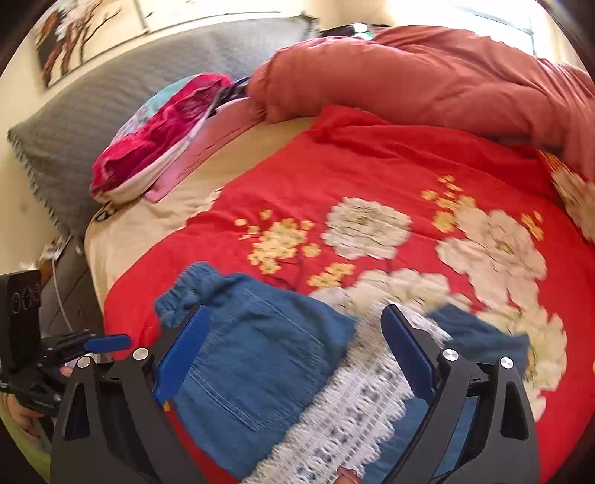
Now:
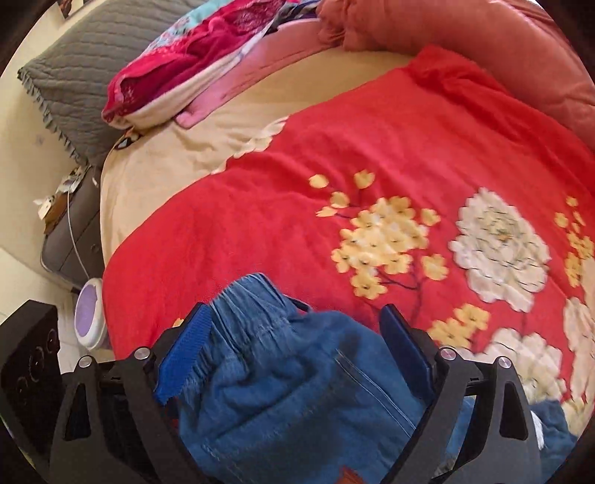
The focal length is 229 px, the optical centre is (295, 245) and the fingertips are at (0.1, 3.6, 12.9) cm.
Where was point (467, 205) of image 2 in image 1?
[332, 211]
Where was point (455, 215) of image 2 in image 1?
[324, 219]
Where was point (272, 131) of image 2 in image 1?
[213, 197]
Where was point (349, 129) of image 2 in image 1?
[259, 186]
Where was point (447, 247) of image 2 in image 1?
[319, 237]
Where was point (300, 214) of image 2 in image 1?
[230, 241]
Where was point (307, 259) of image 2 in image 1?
[235, 262]
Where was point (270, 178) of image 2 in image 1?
[212, 225]
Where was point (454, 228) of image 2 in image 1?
[324, 226]
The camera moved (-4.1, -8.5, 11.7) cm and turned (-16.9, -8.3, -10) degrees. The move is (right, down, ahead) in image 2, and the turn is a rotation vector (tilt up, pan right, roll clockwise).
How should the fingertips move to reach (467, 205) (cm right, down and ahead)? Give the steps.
In image 1: (332, 211)
Lens distortion: too large to triangulate
Depth ≈ 15.8 cm
Right of the camera ≈ 15.2 cm
Down from the camera ≈ -3.5 cm
Offset = (right, down, depth) − fingertips = (15.2, -3.5, 15.8) − (0.1, 3.6, 12.9) = (15.1, -7.1, 2.9) cm
Between the fingers? no
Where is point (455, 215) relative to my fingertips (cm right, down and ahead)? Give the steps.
In image 1: (324, 219)
Lens distortion: too large to triangulate
Depth ≈ 15.9 cm
Right of the camera ≈ 13.6 cm
Down from the camera ≈ -2.5 cm
Offset = (right, down, depth) − fingertips = (13.6, -2.5, 15.9) − (0.1, 3.6, 12.9) = (13.5, -6.1, 3.0) cm
Between the fingers? no
